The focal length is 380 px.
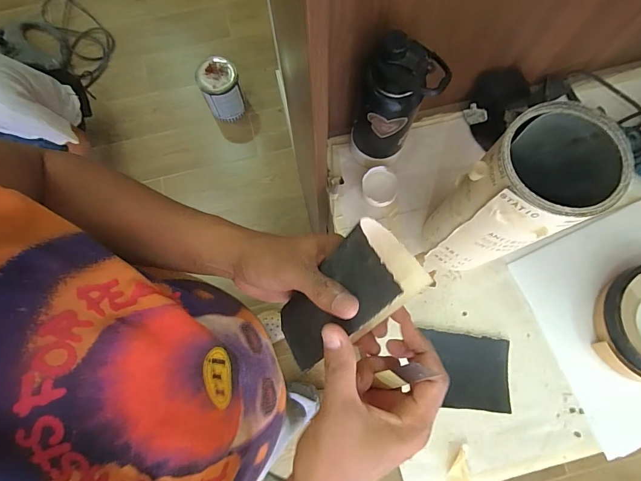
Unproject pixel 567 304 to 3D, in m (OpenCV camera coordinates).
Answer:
(0.431, 0.112, 0.664)

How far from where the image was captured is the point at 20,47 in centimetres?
188.7

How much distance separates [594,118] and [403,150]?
0.341 metres

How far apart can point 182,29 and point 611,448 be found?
2.126 meters

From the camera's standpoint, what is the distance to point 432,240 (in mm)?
596

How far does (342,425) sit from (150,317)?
0.169 m

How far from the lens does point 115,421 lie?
254 millimetres

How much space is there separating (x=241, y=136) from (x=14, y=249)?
152.5 cm

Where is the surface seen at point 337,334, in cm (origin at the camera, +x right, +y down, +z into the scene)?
(1.2, 6.6, 26.9)

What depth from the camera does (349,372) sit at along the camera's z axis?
27.2 cm

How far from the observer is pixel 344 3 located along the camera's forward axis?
1.513ft

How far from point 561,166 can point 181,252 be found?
416mm

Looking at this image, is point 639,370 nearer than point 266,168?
Yes

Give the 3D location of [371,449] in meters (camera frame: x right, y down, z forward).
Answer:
(0.036, 0.147, 0.269)

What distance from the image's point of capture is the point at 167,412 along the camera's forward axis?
0.963 ft

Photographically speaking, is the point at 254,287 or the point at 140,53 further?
the point at 140,53

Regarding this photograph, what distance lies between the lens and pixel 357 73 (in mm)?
537

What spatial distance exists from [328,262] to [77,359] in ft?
0.592

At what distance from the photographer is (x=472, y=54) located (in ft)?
1.867

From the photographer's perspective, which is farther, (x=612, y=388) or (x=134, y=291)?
(x=612, y=388)

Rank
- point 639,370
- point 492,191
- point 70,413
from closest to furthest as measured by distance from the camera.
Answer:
point 70,413 → point 492,191 → point 639,370

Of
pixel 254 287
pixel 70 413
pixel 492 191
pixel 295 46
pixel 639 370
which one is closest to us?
pixel 70 413

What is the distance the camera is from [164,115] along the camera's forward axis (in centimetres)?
173.9
